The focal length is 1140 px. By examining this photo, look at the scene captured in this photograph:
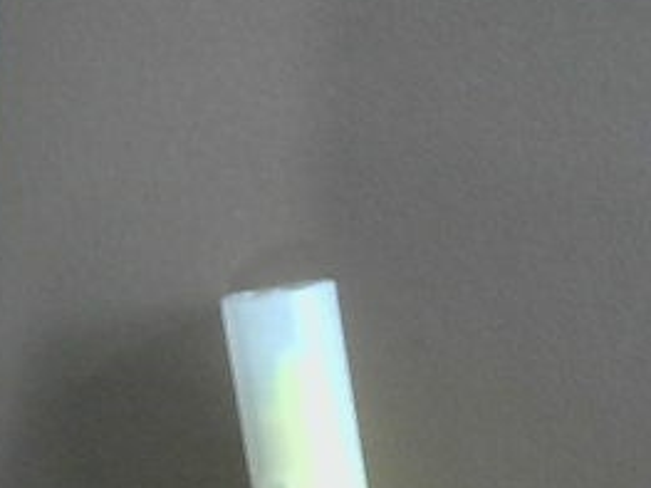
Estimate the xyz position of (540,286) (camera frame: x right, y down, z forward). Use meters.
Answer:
(0.030, 0.006, 0.160)

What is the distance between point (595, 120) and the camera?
0.16 m

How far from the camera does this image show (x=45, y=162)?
164 mm

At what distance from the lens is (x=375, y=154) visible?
0.529 feet

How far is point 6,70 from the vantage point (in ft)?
0.54

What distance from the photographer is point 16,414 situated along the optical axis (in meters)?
0.17

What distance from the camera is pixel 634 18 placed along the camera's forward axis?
158 millimetres

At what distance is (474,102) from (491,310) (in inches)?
1.16

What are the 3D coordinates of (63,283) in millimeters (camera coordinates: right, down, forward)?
(-37, 6, 165)

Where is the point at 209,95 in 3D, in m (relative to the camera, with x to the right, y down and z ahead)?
(-0.016, -0.021, 0.162)

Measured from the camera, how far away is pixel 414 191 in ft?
0.53

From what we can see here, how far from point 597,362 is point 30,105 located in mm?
88

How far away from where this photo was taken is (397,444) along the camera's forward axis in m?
0.16

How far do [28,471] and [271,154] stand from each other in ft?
0.19

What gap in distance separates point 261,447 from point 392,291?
29 mm

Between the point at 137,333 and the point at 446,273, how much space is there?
0.04 meters

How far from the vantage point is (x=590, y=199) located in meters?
0.16
